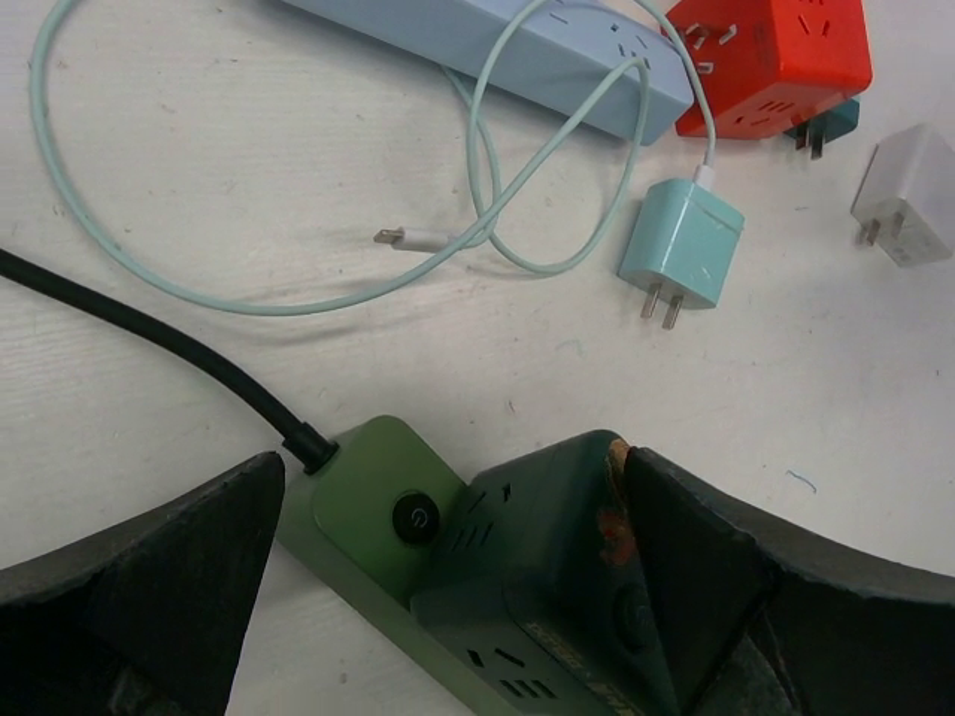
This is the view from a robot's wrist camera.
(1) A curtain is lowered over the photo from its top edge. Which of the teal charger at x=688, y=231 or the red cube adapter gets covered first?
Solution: the red cube adapter
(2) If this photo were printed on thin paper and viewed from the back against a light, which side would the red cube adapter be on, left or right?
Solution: left
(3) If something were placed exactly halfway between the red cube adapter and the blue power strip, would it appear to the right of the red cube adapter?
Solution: no
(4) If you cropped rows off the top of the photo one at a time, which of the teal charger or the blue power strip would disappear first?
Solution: the blue power strip
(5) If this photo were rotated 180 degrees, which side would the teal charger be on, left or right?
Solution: left
